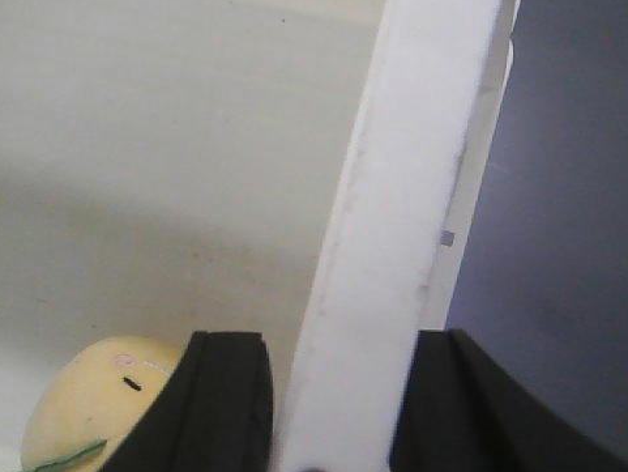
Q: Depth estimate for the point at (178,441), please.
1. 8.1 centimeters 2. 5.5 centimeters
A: 1
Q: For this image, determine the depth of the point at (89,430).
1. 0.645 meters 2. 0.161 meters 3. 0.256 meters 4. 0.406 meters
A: 3
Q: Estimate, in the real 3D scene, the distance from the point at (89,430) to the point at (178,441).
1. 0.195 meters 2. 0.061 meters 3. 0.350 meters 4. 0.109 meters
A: 1
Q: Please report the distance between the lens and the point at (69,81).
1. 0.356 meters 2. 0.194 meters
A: 1
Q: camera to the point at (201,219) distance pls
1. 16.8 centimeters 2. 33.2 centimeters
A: 2
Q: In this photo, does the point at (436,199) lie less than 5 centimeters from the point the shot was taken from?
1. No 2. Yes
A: 1
